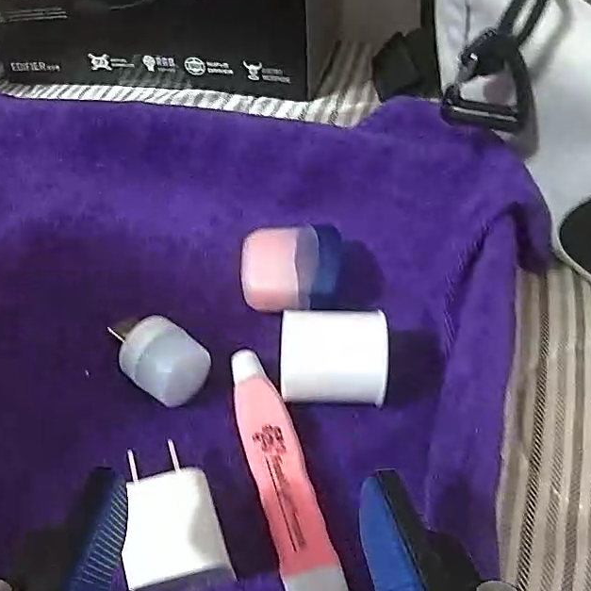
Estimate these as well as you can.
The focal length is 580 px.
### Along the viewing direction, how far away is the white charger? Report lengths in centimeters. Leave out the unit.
13.7

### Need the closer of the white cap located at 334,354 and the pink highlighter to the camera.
pink highlighter

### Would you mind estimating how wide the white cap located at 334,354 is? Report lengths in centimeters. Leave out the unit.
3.2

